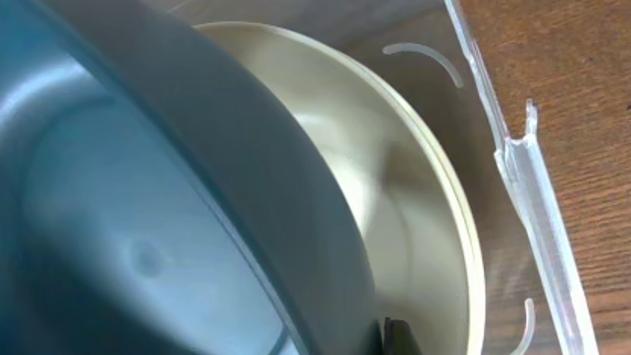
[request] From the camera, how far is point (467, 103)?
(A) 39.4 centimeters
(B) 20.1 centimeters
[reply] (B)
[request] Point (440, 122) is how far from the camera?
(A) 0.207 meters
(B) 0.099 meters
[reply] (A)
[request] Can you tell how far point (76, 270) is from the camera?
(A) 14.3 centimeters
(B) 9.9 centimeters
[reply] (A)
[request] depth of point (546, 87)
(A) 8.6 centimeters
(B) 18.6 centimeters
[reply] (B)
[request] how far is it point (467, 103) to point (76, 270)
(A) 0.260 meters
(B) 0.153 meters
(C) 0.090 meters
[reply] (B)
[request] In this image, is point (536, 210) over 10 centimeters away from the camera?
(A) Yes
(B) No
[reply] (A)
